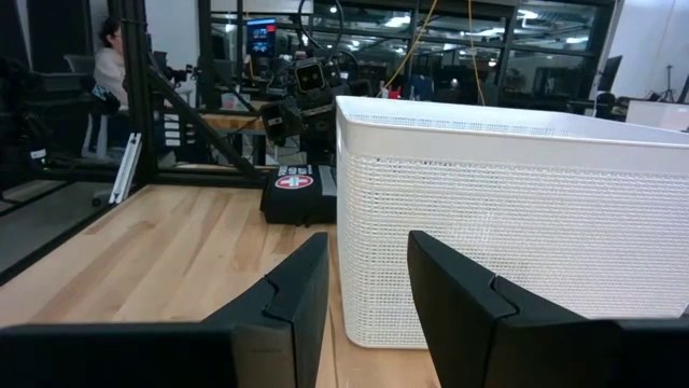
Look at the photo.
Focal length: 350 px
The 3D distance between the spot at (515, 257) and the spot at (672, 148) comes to 12.2 cm.
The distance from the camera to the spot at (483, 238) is 24.8 cm.
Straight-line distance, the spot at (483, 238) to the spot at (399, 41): 450.0 cm.
